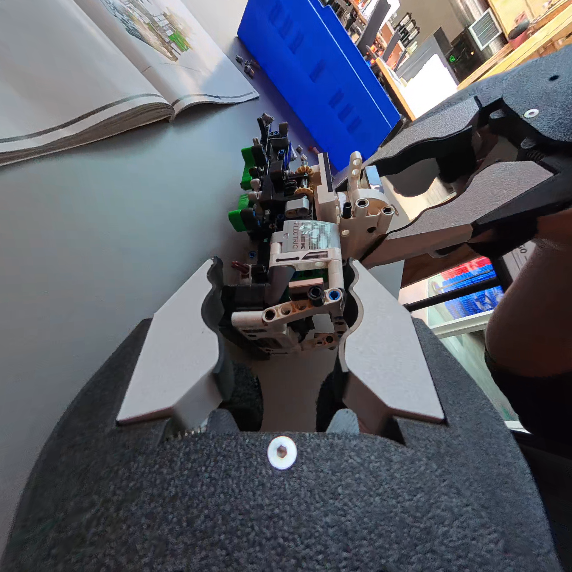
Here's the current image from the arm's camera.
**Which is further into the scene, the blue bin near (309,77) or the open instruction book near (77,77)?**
The blue bin.

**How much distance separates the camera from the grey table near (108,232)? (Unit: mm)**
145 millimeters.

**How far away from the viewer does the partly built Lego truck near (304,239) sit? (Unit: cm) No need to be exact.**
13 centimeters.

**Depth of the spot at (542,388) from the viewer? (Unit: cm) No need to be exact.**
27 centimeters.

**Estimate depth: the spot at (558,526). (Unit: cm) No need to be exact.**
19 centimeters.

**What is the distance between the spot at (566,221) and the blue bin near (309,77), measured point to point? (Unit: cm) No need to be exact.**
38 centimeters.

